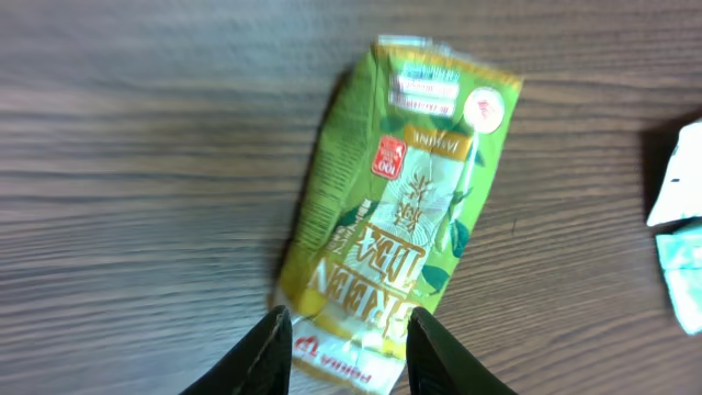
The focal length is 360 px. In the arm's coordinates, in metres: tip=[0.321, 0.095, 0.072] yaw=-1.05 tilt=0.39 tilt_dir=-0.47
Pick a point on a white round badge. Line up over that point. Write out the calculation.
White round badge: at (484, 109)
Where the gripper would land: (308, 258)
Error right in the image ≈ 0.058 m
Error up in the image ≈ 0.058 m
Image right, in the arm's axes = (cos(yaw), sin(yaw)) = (cos(-1.05), sin(-1.05)) = (0.498, -0.867)
Image up, in the arm's axes = (-sin(yaw), cos(yaw)) = (0.867, 0.498)
Move = error right * image right + error up * image up = 0.058 * (0.498, -0.867) + 0.058 * (0.867, 0.498) = (0.079, -0.021) m
New position = tip + move = (0.321, 0.095) + (0.079, -0.021) = (0.400, 0.074) m
Length of the move = sqrt(0.079^2 + (-0.021)^2) = 0.082 m
Lined up to begin with (within 0.02 m)? 0.082 >= 0.02, so no
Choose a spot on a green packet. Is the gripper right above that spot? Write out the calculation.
Green packet: at (410, 143)
Where the gripper would land: (308, 258)
Error right in the image ≈ 0.037 m
Error up in the image ≈ 0.046 m
Image right, in the arm's axes = (cos(yaw), sin(yaw)) = (cos(-1.05), sin(-1.05)) = (0.498, -0.867)
Image up, in the arm's axes = (-sin(yaw), cos(yaw)) = (0.867, 0.498)
Move = error right * image right + error up * image up = 0.037 * (0.498, -0.867) + 0.046 * (0.867, 0.498) = (0.058, -0.009) m
New position = tip + move = (0.321, 0.095) + (0.058, -0.009) = (0.379, 0.086) m
Length of the move = sqrt(0.058^2 + (-0.009)^2) = 0.059 m
Lined up (within 0.02 m)? 0.059 >= 0.02, so no
